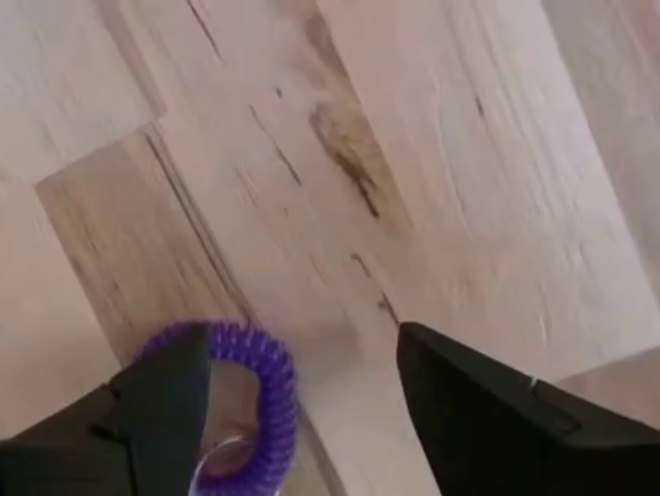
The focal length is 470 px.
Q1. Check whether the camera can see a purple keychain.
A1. Yep.

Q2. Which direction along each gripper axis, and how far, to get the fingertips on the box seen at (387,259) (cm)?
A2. Not visible.

